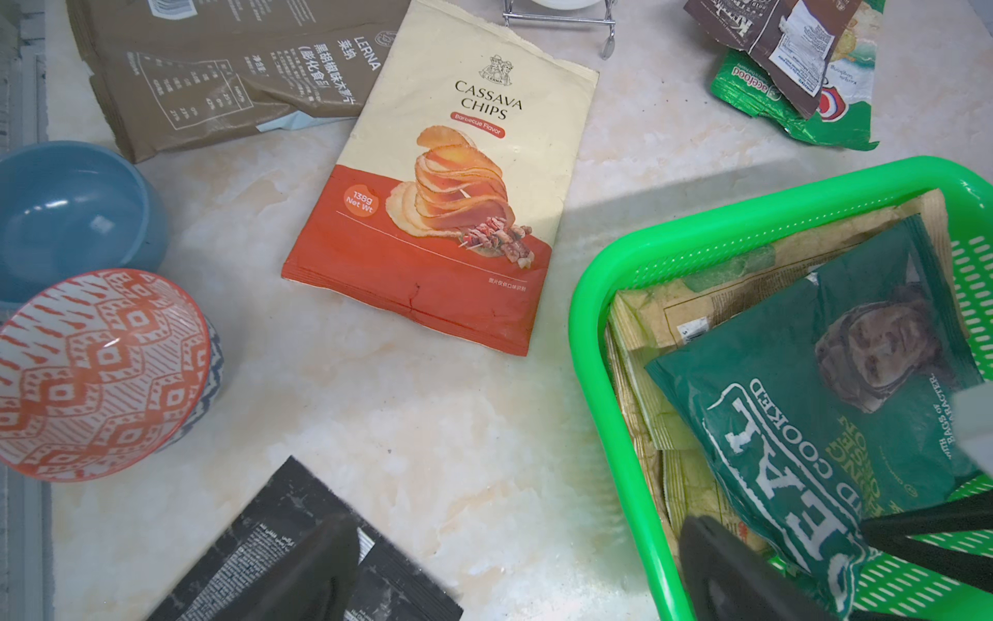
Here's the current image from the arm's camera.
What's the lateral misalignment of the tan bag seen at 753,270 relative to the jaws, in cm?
17.8 cm right
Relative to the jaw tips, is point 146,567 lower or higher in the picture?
lower
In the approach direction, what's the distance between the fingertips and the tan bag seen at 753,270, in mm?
about 178 mm
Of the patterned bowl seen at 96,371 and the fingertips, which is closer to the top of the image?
the patterned bowl seen at 96,371
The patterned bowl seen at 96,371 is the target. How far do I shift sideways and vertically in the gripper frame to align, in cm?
23.6 cm left; 2.2 cm down
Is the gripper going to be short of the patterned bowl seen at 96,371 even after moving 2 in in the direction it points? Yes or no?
yes
